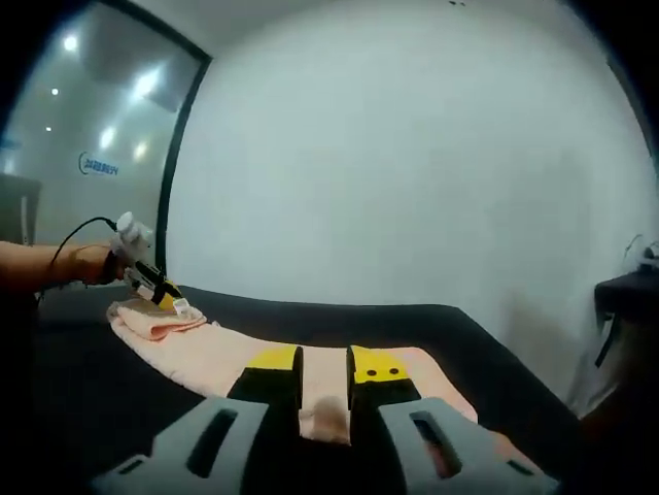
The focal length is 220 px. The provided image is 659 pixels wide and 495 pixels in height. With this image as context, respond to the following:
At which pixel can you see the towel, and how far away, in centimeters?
(238, 356), 22.4 centimeters

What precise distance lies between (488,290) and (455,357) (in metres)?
0.394

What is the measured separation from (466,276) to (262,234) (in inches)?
25.63

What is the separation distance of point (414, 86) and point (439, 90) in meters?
0.085

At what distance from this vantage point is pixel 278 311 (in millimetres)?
511

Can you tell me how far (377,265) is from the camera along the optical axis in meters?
0.592

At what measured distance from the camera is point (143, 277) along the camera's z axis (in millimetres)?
302

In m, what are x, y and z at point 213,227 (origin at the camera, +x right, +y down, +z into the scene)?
(-0.462, -0.081, 0.782)

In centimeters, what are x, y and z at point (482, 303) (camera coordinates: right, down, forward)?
(43.7, 16.0, 49.0)

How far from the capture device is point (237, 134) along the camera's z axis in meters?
0.767

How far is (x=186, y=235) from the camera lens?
834 mm

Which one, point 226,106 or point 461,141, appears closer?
point 461,141

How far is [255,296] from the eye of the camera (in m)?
0.713

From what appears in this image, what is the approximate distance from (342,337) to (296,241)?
1.297ft

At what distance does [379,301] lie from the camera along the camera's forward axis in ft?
1.927

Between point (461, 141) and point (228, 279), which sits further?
point (228, 279)

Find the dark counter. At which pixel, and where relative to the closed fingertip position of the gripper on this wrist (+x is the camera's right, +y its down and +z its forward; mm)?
(391,320), offset (119, 95, 292)

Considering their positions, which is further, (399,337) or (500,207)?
(500,207)

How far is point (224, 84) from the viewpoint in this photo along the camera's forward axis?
84.0cm
